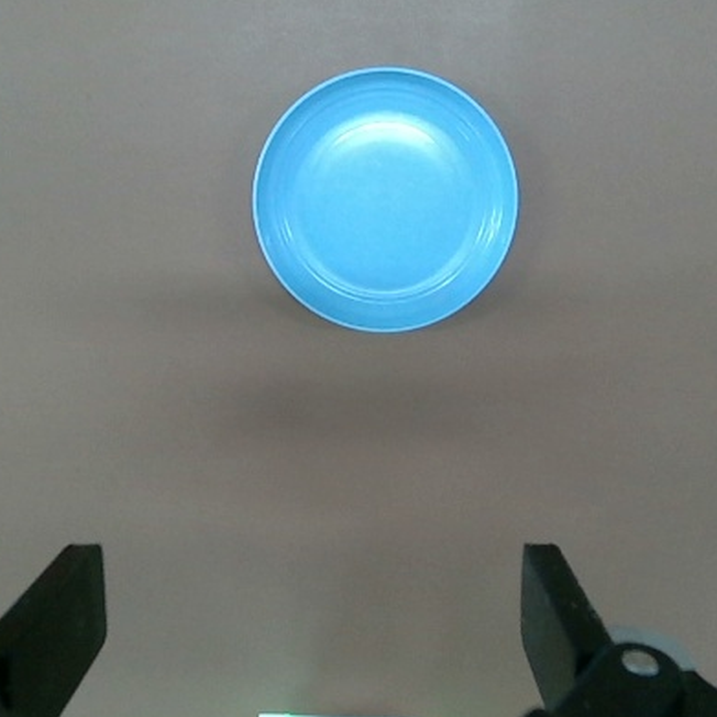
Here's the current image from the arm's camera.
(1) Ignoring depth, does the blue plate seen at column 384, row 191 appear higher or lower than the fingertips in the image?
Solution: The blue plate seen at column 384, row 191 is higher in the image.
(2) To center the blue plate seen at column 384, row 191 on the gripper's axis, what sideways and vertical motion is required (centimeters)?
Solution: Shift 2.8 cm right and 10.4 cm up.
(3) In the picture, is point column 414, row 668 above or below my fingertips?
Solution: In the picture, point column 414, row 668 is below the fingertips.
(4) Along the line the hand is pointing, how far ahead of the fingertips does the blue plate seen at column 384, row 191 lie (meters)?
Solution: Looks like 0.389 m.
